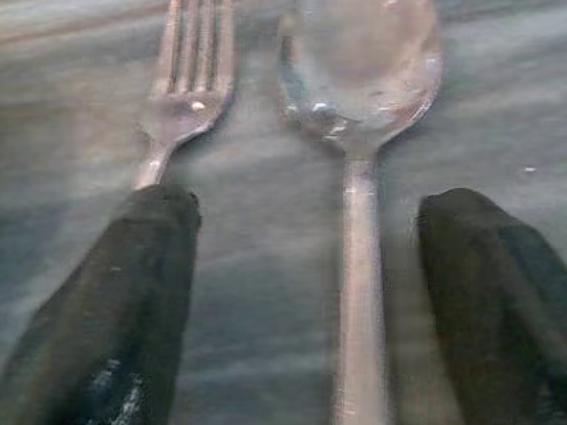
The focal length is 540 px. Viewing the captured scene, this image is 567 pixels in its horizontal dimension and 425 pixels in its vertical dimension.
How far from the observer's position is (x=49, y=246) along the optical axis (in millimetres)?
109

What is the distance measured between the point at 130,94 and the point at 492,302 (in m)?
0.102

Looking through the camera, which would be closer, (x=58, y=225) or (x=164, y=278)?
(x=164, y=278)

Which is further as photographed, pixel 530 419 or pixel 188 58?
pixel 188 58

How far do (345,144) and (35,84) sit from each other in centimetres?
9.0

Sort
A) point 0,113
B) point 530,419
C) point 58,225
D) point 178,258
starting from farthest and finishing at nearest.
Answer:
point 0,113, point 58,225, point 178,258, point 530,419

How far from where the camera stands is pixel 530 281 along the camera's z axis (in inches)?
2.86

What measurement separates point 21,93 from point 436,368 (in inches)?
4.99

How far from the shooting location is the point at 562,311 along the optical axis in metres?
0.068

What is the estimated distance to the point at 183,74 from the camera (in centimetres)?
13.8

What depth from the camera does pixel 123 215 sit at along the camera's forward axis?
96 mm

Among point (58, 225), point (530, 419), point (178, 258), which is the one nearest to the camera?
point (530, 419)

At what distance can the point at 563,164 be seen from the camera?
106 millimetres

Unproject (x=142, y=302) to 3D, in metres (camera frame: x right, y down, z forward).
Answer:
(-0.018, 0.011, 0.068)

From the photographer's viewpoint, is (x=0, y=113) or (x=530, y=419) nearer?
(x=530, y=419)

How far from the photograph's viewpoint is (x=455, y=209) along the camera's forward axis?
0.098 meters

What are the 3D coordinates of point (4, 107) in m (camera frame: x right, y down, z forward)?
(-0.077, -0.029, 0.141)

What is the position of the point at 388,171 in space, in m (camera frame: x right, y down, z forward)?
(0.023, -0.009, 0.117)

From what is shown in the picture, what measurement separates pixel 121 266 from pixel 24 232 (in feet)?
0.173

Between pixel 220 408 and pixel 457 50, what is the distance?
0.098 metres

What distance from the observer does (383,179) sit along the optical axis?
0.378ft

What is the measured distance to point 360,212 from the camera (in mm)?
109

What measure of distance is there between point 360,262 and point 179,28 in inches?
3.68
